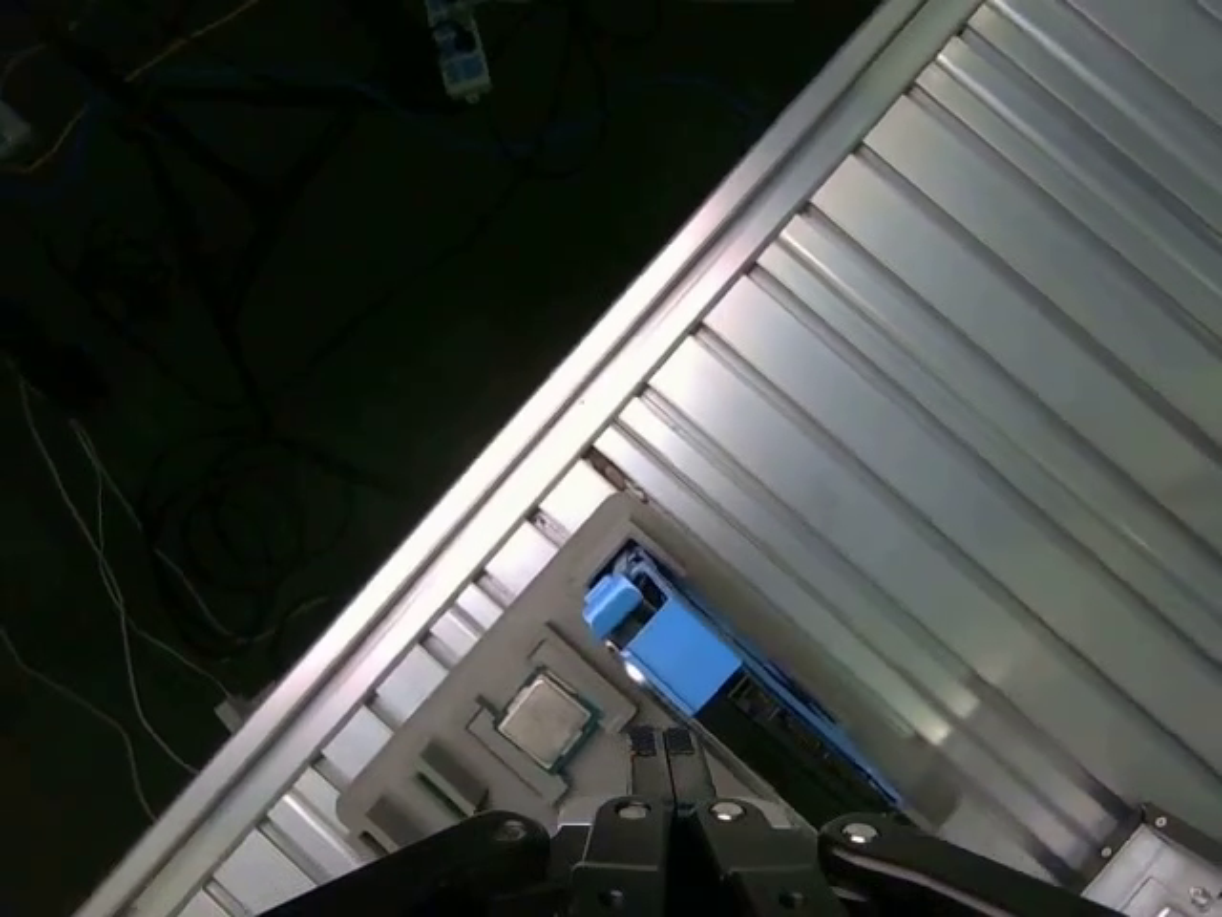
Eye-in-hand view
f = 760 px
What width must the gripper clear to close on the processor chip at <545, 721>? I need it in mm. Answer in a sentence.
The true width of the processor chip at <545, 721> is 35 mm.
